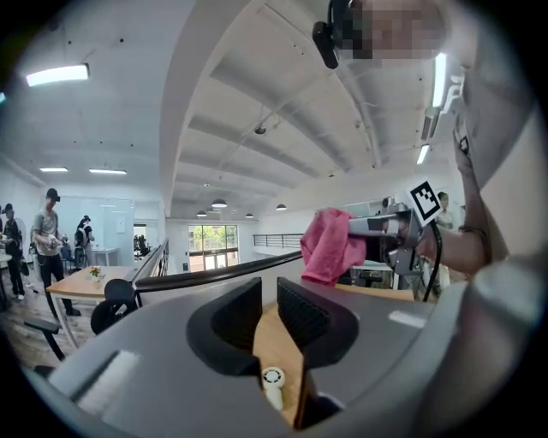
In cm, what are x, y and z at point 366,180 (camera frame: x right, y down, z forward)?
(387.4, -144.8, 439.8)

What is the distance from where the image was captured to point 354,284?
46.55 inches

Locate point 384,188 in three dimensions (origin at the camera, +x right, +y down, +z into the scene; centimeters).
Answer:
(434.1, -107.3, 390.8)

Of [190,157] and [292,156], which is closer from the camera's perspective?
[190,157]

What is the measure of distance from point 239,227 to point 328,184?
4815 millimetres

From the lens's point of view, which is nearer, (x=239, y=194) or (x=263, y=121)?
(x=263, y=121)

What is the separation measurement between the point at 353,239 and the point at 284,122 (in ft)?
10.973

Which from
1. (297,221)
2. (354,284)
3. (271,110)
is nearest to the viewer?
(354,284)

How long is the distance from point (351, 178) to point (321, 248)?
594.6 centimetres

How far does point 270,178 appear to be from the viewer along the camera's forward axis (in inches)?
219.83

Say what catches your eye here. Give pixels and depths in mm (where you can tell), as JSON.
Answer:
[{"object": "fan", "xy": [271, 386]}, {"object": "cloth", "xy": [330, 248], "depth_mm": 178}]

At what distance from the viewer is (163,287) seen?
1.367ft

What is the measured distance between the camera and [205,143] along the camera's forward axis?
3074mm

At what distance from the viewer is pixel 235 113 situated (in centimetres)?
231.2

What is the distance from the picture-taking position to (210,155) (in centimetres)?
367.9

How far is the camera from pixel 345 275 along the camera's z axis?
4.032ft

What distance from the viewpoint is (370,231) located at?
0.173 m

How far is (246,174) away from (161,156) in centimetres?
379.1
